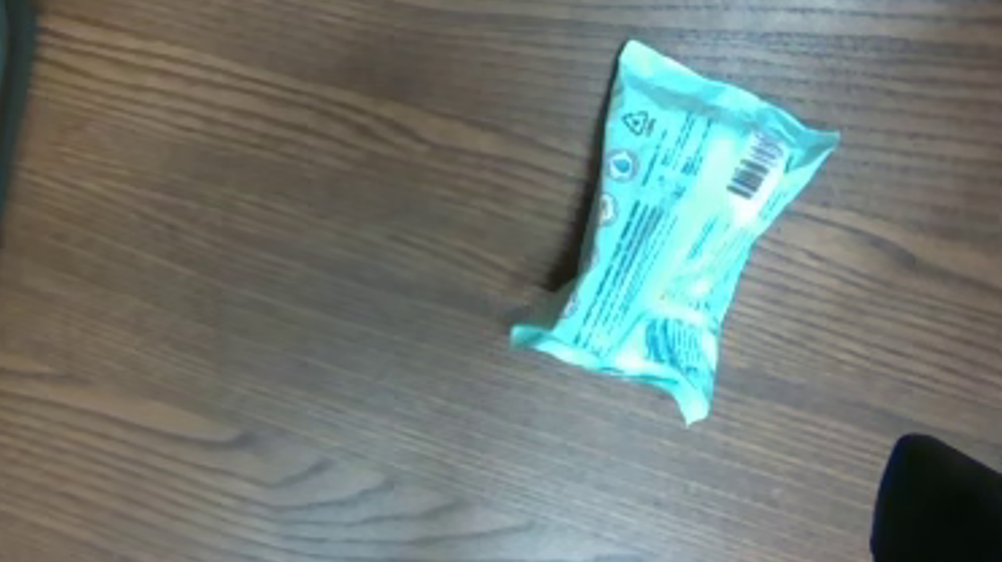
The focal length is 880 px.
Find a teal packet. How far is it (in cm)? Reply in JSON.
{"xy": [714, 158], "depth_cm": 32.6}
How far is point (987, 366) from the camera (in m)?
0.339
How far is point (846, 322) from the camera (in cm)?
34.7
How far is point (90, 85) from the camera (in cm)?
39.6
